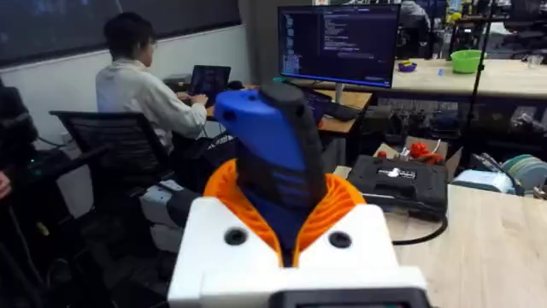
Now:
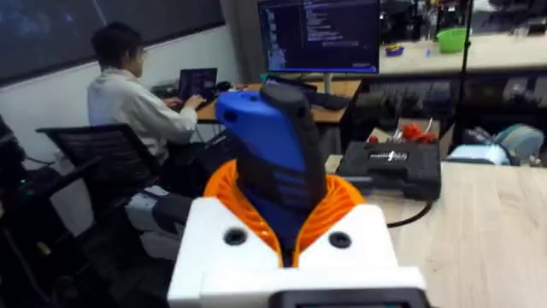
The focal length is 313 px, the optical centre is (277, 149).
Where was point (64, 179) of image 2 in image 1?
[71, 163]
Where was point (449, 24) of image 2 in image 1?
[464, 44]
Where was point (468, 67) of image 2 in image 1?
[479, 90]
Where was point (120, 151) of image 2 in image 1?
[129, 141]
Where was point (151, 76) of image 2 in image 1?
[163, 69]
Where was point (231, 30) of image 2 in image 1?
[246, 31]
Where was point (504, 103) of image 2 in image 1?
[511, 131]
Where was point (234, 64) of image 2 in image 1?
[247, 65]
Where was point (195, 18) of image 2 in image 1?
[212, 15]
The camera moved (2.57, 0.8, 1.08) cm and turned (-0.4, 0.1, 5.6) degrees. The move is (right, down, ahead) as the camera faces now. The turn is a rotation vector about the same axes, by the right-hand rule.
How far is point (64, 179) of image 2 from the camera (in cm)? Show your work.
In image 1: (71, 163)
Lens distortion: small
Corrected for the turn = (71, 163) rotated by (0.4, -0.1, -5.6) degrees = (73, 181)
Parallax in x = 73 - 64 = 9 px, too small to triangulate
Estimated depth ≈ 106.2 cm
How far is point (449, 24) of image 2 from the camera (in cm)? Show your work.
In image 1: (464, 44)
Lens distortion: small
Corrected for the turn = (464, 44) rotated by (0.4, -0.1, -5.6) degrees = (452, 24)
Parallax in x = 452 - 449 = 3 px, too small to triangulate
Estimated depth ≈ 216.7 cm
